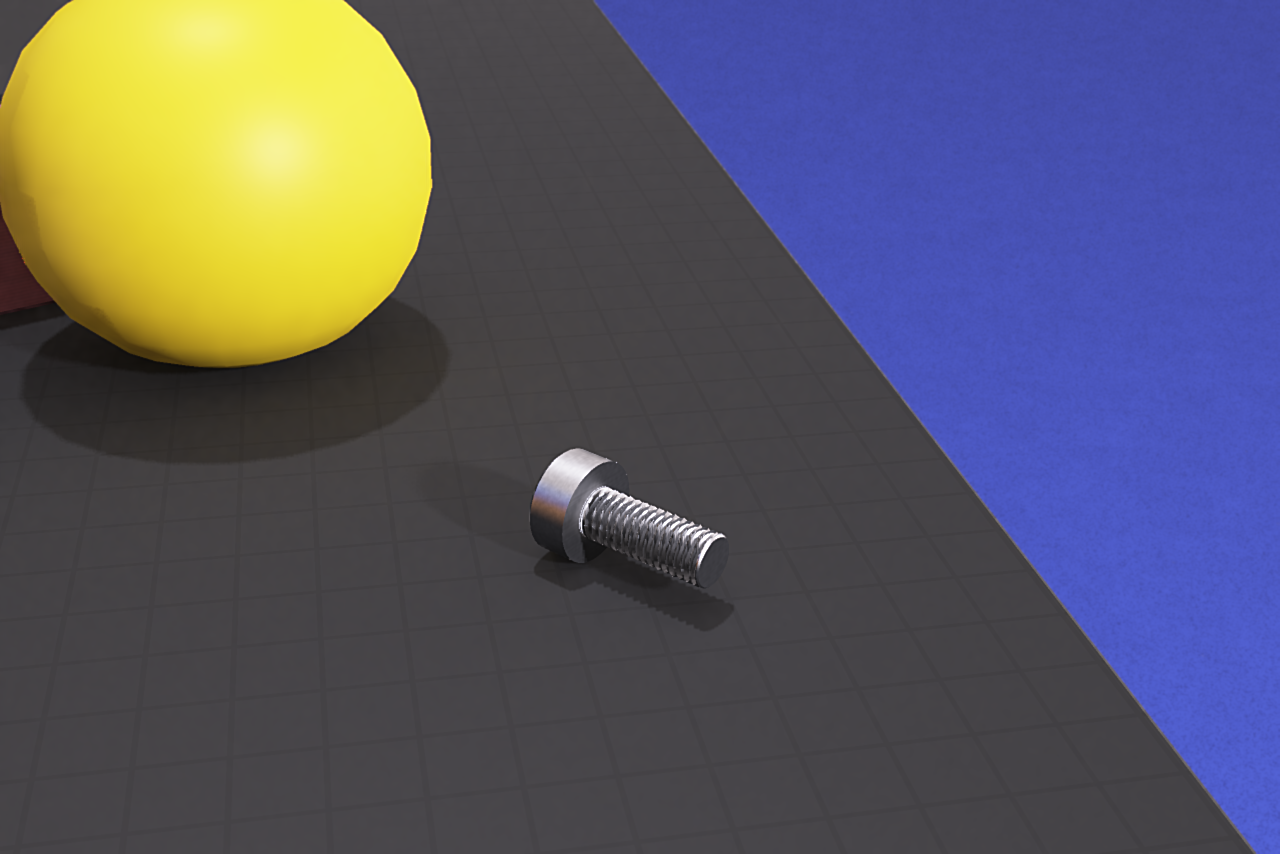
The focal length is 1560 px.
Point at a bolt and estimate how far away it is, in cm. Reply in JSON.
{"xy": [605, 517], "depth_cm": 21.5}
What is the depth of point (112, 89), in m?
0.234
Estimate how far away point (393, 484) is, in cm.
24.0
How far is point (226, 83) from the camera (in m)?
0.235
